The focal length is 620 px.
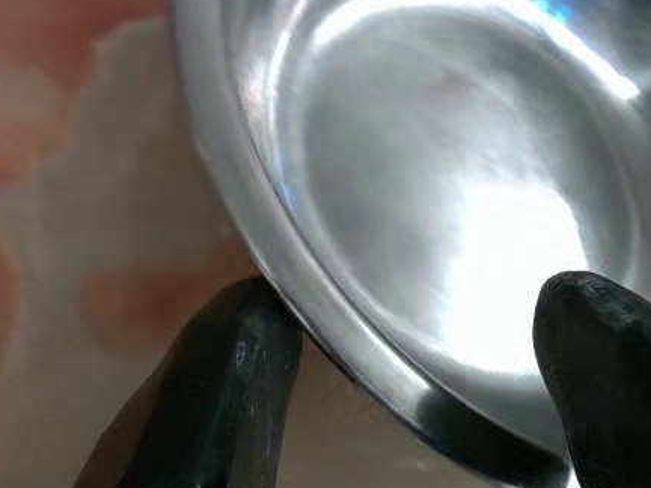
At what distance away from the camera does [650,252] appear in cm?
16.9

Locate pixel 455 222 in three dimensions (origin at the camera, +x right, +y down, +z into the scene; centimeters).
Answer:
(3.3, -0.5, 15.1)

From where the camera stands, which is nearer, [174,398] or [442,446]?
[174,398]

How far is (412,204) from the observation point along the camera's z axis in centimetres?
14.9

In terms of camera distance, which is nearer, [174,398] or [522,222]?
[174,398]

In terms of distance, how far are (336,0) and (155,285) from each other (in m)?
0.084

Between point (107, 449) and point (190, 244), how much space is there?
0.220 ft

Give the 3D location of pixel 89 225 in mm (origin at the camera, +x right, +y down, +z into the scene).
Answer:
(-46, -4, 123)

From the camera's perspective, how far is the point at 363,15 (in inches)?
6.32

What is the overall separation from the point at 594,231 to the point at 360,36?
8.4 centimetres

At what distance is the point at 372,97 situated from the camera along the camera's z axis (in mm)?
156

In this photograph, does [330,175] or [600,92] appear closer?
[330,175]

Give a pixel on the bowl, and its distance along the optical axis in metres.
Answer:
(492, 208), 0.157 metres

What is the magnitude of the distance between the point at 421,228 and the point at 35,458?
9.2 cm

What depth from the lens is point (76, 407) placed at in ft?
0.359

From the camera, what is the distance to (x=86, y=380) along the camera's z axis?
11.2 centimetres

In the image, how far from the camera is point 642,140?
18.0 centimetres

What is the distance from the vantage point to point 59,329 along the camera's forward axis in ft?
0.374
